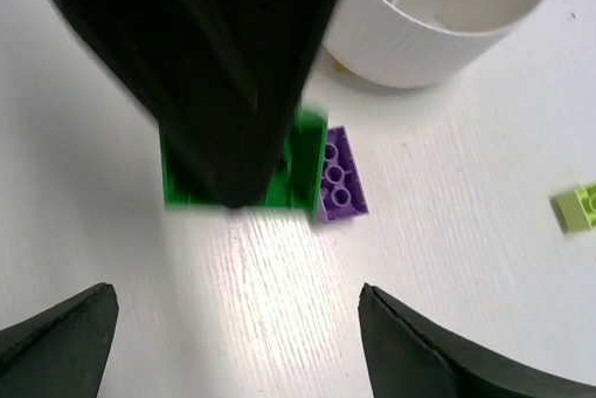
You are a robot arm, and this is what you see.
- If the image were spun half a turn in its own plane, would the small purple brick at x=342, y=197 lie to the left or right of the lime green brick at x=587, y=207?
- Right
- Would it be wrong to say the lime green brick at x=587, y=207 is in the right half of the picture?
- No
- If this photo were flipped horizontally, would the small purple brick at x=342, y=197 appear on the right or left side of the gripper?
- Left
